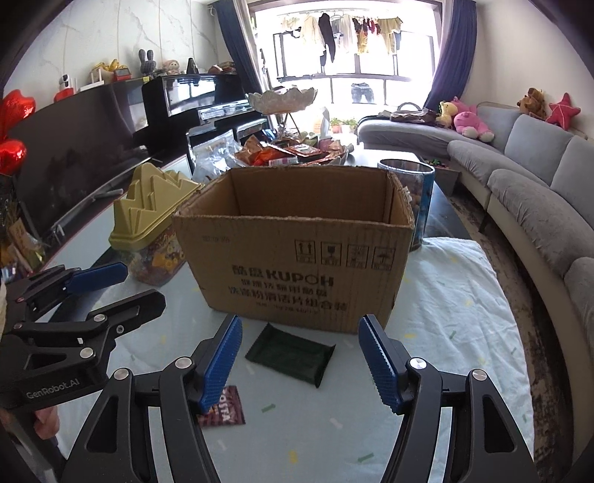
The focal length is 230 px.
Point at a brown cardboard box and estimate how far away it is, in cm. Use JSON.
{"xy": [293, 245], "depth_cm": 18.8}
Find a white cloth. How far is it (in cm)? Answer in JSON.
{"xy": [452, 317], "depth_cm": 25.2}
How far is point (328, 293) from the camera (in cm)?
21.7
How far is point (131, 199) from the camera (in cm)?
30.2
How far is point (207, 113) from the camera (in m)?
1.38
